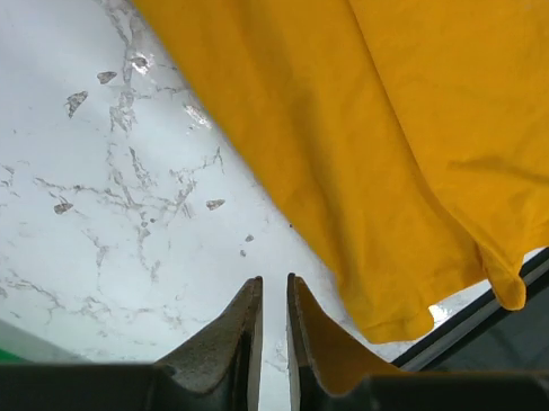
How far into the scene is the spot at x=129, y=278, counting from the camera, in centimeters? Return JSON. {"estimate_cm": 28.0}
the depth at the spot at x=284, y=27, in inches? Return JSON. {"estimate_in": 8.6}
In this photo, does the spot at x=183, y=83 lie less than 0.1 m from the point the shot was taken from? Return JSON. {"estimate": false}
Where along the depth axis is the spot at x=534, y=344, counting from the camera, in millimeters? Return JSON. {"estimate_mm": 382}
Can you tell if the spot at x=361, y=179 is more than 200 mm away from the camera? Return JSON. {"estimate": true}
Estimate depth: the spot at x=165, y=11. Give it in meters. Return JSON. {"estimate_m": 0.207}
